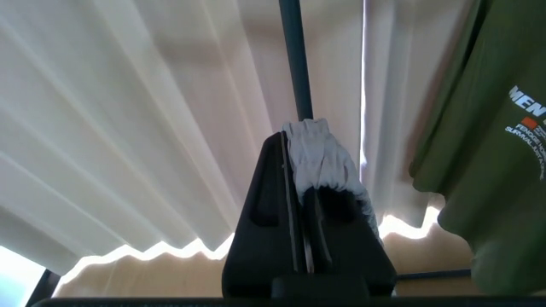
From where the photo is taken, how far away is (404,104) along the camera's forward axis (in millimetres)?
580

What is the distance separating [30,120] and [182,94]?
392 mm

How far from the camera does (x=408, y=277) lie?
954mm

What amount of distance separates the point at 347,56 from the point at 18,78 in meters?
0.654

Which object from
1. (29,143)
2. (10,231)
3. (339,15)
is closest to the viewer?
(339,15)

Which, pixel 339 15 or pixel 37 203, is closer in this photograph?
pixel 339 15

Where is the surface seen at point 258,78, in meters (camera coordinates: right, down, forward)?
(-0.026, -0.147, 0.535)

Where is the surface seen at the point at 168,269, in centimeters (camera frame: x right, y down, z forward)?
(-46.1, 51.3, 121.9)

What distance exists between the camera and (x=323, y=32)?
1.505 feet

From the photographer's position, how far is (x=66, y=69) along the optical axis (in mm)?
533

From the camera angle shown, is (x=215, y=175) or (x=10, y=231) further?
(x=10, y=231)

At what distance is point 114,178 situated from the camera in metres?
0.798

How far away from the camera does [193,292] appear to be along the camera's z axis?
1115 mm

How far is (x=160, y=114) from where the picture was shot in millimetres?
610

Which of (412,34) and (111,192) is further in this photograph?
(111,192)

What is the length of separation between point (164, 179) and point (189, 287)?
1.971 feet

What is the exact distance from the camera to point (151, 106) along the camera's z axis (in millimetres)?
592

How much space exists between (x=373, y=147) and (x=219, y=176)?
1.362 feet

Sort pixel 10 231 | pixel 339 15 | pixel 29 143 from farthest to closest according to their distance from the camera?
pixel 10 231
pixel 29 143
pixel 339 15

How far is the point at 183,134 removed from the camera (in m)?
0.652

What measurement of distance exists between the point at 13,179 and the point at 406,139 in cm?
113.1

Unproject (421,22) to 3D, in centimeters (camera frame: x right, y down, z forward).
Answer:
(25.2, -22.1, 45.5)

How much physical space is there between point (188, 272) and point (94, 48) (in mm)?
989
